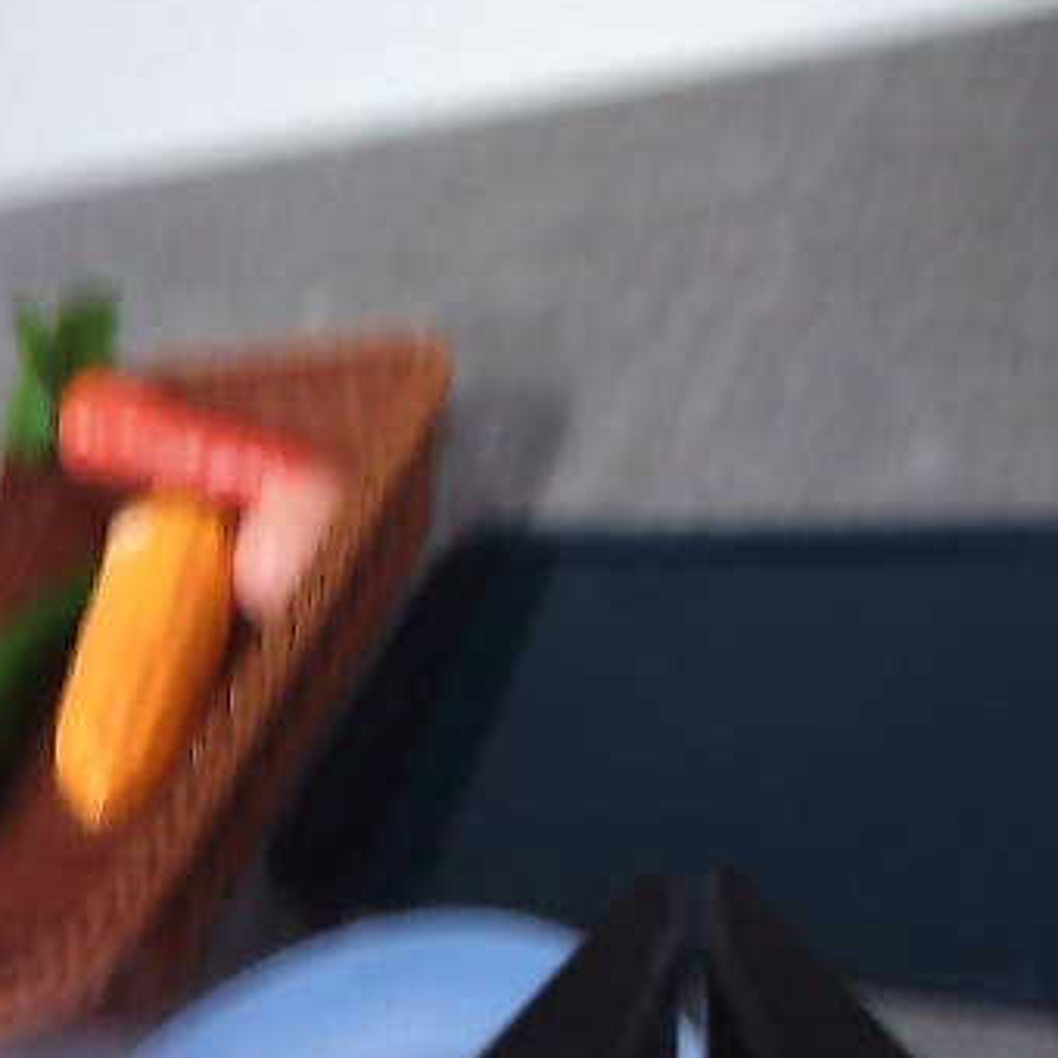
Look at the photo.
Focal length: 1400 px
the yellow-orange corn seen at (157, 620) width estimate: 43 mm
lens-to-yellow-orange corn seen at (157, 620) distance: 468 mm
